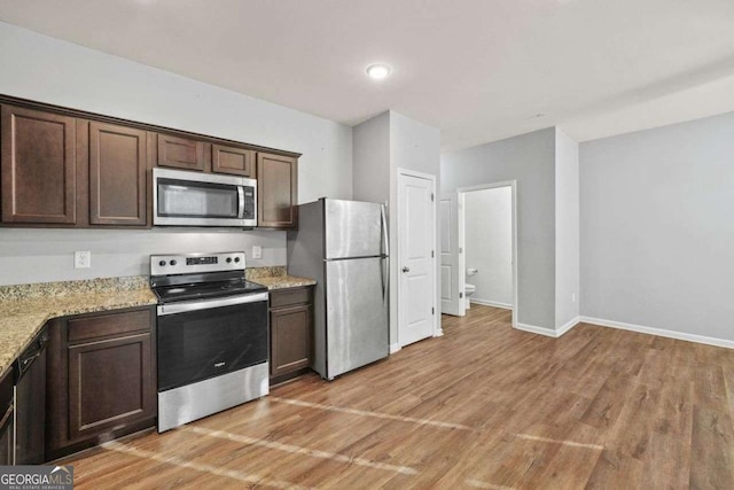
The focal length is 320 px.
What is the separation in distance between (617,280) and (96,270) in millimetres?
6029

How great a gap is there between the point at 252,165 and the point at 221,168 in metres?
0.29

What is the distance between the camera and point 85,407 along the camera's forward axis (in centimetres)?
197

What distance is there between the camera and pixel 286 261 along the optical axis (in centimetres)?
351

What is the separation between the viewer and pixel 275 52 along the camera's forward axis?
2.47 metres

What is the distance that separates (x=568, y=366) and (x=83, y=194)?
442 centimetres

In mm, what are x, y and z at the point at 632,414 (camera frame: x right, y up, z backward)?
(1973, -1261, -2402)

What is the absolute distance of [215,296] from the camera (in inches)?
94.9

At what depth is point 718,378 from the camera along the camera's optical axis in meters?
3.00

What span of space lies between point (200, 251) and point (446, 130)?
3.35 m

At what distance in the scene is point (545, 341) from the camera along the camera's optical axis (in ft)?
13.3

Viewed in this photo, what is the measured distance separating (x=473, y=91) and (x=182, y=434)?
12.3 feet

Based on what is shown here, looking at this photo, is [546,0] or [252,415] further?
[252,415]

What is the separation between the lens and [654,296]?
170 inches

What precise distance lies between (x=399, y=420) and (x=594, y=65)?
10.7ft

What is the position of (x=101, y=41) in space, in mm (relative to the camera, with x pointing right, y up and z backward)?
(-1925, 1472, -2344)

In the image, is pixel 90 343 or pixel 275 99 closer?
pixel 90 343

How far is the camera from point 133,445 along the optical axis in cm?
208

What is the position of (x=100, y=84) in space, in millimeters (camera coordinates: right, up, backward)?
(-2036, 1226, -2469)

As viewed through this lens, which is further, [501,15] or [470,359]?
[470,359]

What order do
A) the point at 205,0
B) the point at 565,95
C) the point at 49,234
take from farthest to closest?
1. the point at 565,95
2. the point at 49,234
3. the point at 205,0

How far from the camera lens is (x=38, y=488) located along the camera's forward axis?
4.76ft

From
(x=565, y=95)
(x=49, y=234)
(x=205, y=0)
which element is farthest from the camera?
(x=565, y=95)
